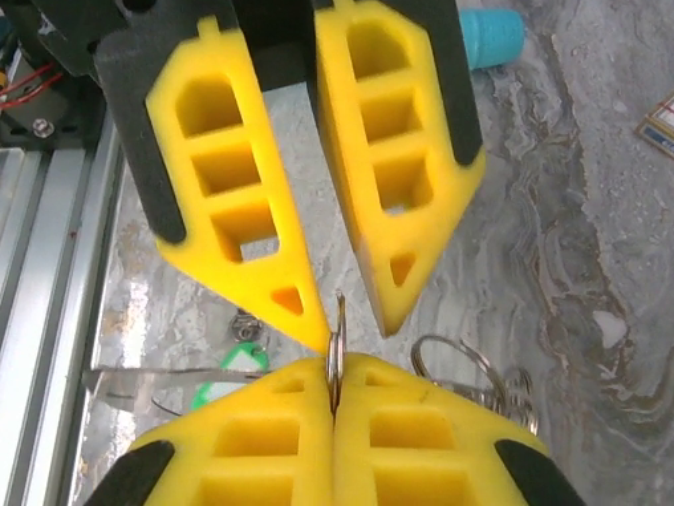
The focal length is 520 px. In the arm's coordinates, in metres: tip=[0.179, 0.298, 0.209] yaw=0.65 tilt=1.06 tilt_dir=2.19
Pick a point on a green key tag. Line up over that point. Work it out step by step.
Green key tag: pixel (248, 356)
Going straight down, the gripper lands at: (314, 490)
Offset right in the image ≈ -0.037 m
Offset up in the image ≈ 0.064 m
Image right, in the arm's axes = (cos(yaw), sin(yaw)) = (cos(0.65), sin(0.65)) = (0.796, 0.605)
Image up, in the arm's axes = (-sin(yaw), cos(yaw)) = (-0.605, 0.796)
Move = offset right * image right + offset up * image up = -0.037 * (0.796, 0.605) + 0.064 * (-0.605, 0.796) = (-0.068, 0.029) m
New position = tip + move = (0.179, 0.298) + (-0.068, 0.029) = (0.111, 0.327) m
Distance to move = sqrt((-0.068)^2 + 0.029^2) = 0.074 m
Lined up to begin with (within 0.02 m)? 0.074 >= 0.02, so no
